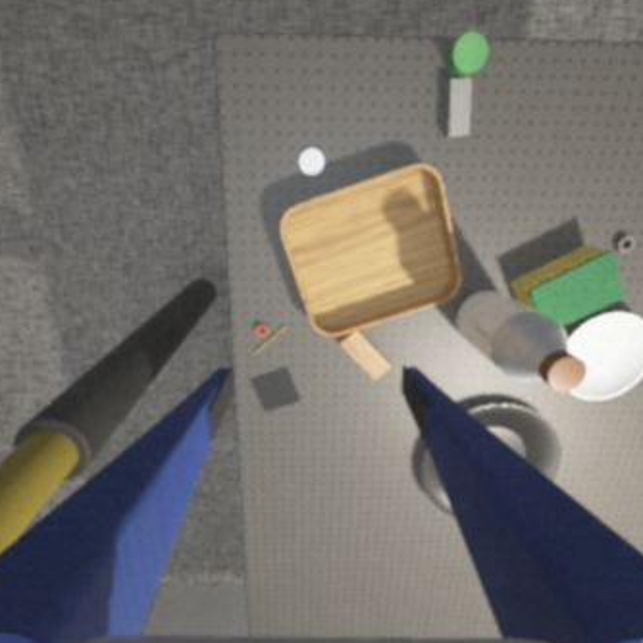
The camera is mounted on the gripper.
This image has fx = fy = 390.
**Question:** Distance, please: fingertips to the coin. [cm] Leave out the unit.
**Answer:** 29.6

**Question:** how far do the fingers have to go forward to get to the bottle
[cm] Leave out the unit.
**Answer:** 16.8

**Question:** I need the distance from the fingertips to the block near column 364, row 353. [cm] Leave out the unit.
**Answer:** 28.8

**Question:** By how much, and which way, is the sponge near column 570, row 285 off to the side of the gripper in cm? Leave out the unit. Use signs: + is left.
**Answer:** -26.1

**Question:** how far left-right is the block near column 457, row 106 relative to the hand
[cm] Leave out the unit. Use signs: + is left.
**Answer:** -13.1

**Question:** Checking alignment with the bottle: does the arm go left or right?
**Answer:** right

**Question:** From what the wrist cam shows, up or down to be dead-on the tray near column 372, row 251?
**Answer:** up

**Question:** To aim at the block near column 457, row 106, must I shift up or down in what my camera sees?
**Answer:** up

